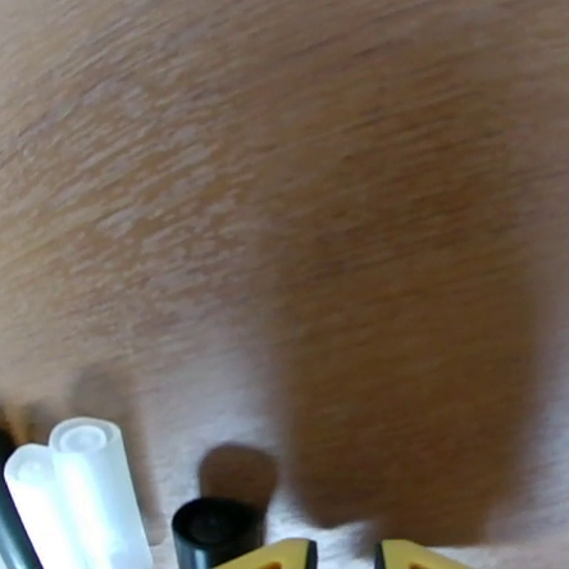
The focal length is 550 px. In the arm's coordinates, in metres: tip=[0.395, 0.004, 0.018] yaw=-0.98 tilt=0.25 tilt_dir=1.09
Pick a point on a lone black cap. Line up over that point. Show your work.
Lone black cap: at (212, 537)
Going straight down, the gripper lands at: (376, 523)
Offset right in the image ≈ -0.029 m
Offset up in the image ≈ 0.001 m
Image right, in the arm's axes = (cos(yaw), sin(yaw)) = (cos(-0.98), sin(-0.98)) = (0.557, -0.830)
Image up, in the arm's axes = (-sin(yaw), cos(yaw)) = (0.830, 0.557)
Move = offset right × image right + offset up × image up = -0.029 × (0.557, -0.830) + 0.001 × (0.830, 0.557) = (-0.015, 0.025) m
New position = tip + move = (0.395, 0.004) + (-0.015, 0.025) = (0.380, 0.029) m
Length of the move = √((-0.015)² + 0.025²) = 0.029 m
Lined up already (within 0.02 m)? 0.029 ≥ 0.02, so no
